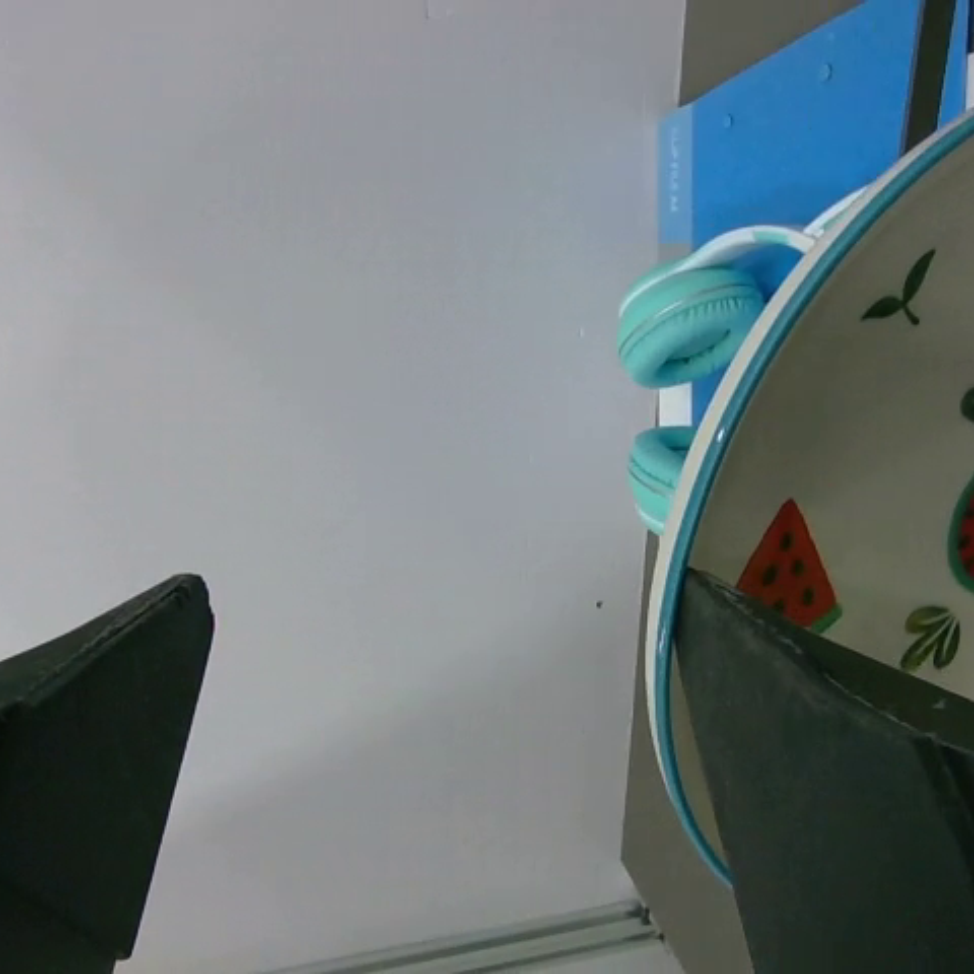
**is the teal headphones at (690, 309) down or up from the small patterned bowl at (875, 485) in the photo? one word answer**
Up.

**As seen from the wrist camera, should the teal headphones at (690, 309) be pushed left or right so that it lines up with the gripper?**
Left.

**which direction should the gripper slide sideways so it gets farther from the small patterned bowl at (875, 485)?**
Left.

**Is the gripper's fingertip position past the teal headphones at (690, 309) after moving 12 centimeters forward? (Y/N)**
N.

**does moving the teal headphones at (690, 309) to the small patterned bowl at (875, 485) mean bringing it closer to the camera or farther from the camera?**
Closer.

